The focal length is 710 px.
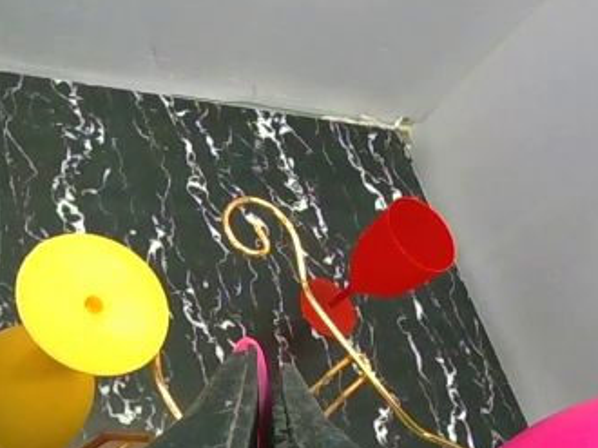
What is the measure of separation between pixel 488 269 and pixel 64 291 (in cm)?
76.7

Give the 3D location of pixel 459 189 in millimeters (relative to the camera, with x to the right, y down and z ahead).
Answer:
(234, -49, 1059)

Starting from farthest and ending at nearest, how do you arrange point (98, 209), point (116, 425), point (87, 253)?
point (98, 209), point (116, 425), point (87, 253)

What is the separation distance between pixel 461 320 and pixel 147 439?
485 mm

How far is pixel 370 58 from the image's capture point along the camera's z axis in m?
0.977

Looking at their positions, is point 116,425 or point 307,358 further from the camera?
point 307,358

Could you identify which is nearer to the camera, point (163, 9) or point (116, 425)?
point (116, 425)

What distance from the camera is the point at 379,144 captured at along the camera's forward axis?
41.37 inches

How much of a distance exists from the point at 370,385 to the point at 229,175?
0.958ft

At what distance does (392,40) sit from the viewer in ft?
3.145

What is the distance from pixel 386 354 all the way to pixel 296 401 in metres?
0.721

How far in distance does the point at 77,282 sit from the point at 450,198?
2.627ft

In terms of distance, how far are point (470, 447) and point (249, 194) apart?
39.0 cm

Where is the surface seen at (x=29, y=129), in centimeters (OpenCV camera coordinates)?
(-27.2, -9.4, 71.6)

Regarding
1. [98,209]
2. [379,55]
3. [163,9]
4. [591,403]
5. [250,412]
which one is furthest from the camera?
[379,55]

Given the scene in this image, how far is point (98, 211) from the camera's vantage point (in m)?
0.707

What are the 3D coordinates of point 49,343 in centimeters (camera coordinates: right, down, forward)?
(-11.0, 5.3, 30.6)

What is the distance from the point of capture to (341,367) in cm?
74.9

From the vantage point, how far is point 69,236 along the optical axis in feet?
1.128

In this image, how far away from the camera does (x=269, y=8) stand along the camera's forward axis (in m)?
0.838

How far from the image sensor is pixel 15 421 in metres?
0.370

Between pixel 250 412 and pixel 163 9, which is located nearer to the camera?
pixel 250 412

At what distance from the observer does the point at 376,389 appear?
0.776m
